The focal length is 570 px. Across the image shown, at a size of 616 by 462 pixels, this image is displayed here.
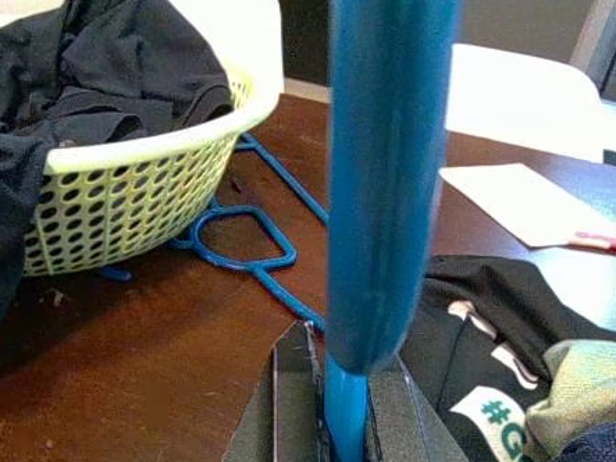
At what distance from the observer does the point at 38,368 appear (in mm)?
253

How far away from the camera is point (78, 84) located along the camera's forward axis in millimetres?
422

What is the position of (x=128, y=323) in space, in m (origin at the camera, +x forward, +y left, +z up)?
(0.285, 0.092, -0.047)

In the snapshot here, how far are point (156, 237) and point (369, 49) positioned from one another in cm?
27.8

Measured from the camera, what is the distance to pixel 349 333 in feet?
0.212

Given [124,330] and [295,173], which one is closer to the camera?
[124,330]

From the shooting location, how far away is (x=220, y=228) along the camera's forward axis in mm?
379

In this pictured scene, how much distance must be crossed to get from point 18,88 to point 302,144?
0.772ft

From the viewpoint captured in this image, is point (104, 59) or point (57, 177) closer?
point (57, 177)

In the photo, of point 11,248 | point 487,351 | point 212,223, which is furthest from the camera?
point 212,223

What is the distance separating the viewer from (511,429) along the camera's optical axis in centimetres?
23.2

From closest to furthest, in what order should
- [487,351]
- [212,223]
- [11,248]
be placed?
[11,248]
[487,351]
[212,223]

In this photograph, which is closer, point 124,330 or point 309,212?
point 124,330

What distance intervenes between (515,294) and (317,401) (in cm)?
26.7

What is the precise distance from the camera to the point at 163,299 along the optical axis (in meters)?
0.304

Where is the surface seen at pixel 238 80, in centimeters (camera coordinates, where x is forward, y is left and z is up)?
(40.1, 4.9, 10.5)

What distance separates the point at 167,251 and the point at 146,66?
16.0 centimetres

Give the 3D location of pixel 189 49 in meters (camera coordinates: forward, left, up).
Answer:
(0.426, 0.088, 0.135)

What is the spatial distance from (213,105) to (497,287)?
0.718 feet

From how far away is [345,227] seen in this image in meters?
0.061

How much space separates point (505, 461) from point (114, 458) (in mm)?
155

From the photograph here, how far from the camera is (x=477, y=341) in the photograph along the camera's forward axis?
0.288 m

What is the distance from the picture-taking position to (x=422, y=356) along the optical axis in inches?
10.46
